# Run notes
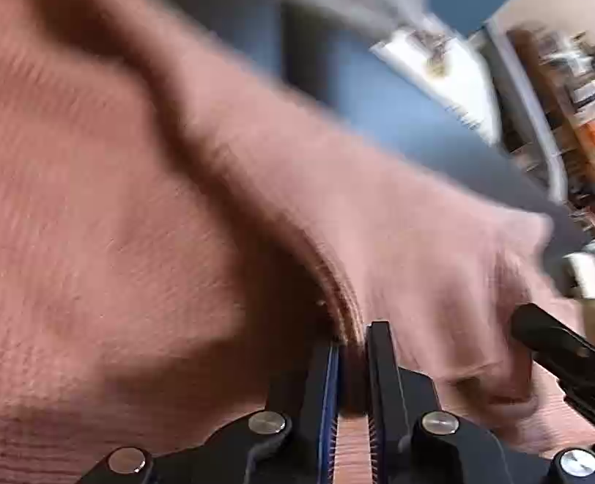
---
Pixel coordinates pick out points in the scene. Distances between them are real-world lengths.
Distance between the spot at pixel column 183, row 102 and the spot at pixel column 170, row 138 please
1.2 centimeters
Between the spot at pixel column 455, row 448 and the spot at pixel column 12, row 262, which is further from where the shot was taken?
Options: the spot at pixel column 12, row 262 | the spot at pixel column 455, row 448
the spot at pixel column 12, row 262
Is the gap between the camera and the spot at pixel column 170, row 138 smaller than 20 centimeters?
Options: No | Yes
Yes
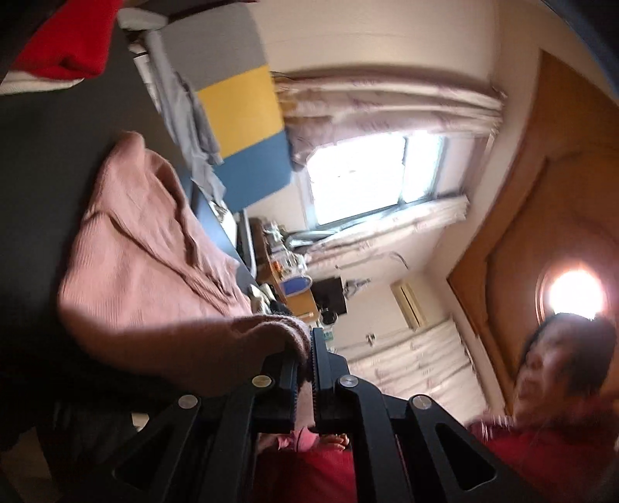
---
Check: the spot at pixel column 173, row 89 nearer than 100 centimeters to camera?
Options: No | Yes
Yes
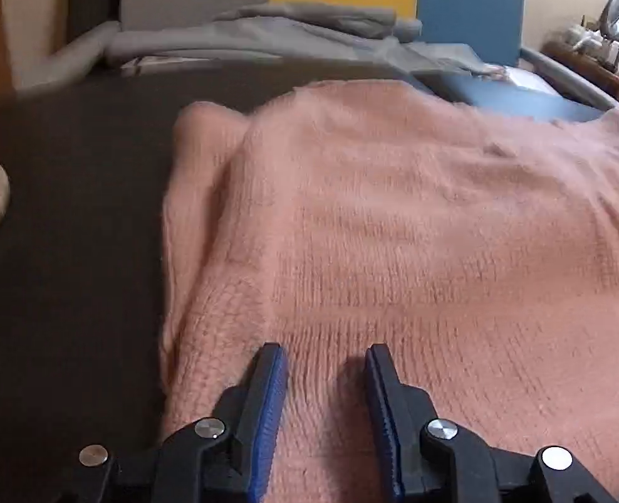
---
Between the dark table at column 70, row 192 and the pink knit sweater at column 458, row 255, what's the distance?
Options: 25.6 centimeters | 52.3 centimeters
25.6 centimeters
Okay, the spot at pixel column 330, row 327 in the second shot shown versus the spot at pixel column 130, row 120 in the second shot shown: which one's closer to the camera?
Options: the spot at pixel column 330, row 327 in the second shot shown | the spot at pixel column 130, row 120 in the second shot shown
the spot at pixel column 130, row 120 in the second shot shown
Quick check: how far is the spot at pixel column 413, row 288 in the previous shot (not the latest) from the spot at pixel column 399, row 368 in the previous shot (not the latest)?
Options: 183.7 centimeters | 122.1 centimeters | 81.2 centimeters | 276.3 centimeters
122.1 centimeters
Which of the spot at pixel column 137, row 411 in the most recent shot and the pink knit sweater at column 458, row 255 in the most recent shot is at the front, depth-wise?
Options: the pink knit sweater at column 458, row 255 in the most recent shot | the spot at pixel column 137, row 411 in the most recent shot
the spot at pixel column 137, row 411 in the most recent shot
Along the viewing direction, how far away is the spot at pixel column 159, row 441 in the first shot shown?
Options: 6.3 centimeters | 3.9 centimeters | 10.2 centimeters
10.2 centimeters
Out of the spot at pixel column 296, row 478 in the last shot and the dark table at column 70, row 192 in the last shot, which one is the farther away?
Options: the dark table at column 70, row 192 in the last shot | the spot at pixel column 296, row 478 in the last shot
the dark table at column 70, row 192 in the last shot
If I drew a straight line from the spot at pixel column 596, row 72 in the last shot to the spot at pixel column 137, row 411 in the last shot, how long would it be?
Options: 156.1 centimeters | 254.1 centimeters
156.1 centimeters
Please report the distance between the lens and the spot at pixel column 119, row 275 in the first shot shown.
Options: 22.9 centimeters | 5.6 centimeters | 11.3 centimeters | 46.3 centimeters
11.3 centimeters
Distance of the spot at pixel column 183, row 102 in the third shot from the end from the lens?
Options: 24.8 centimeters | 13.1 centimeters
13.1 centimeters
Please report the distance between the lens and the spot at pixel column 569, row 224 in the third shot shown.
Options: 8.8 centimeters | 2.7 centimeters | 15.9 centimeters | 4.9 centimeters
15.9 centimeters
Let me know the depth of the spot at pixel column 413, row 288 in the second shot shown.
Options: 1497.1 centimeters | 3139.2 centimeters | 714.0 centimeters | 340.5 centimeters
340.5 centimeters
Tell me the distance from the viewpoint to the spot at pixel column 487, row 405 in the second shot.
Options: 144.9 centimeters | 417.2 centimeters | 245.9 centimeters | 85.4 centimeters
245.9 centimeters
